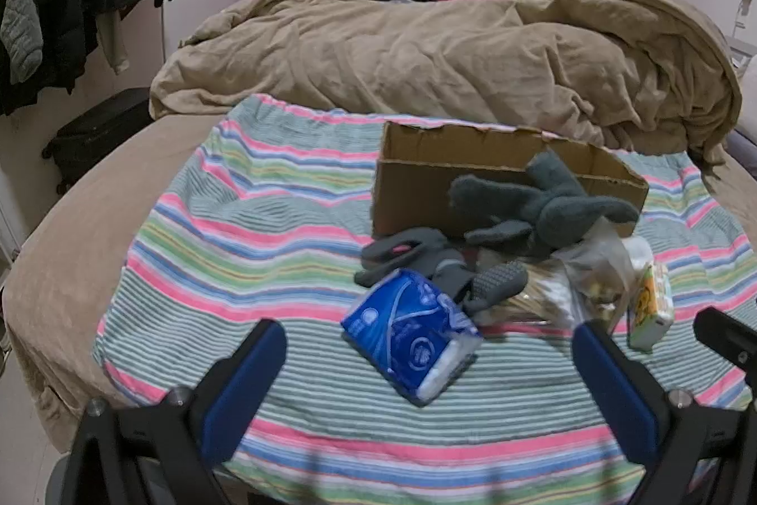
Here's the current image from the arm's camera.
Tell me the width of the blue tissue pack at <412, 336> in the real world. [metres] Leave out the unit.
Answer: 0.077
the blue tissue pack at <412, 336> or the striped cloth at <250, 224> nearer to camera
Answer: blue tissue pack
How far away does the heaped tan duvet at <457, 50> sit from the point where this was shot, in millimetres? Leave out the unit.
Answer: 513
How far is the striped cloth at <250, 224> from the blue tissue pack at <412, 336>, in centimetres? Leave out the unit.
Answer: 20.2
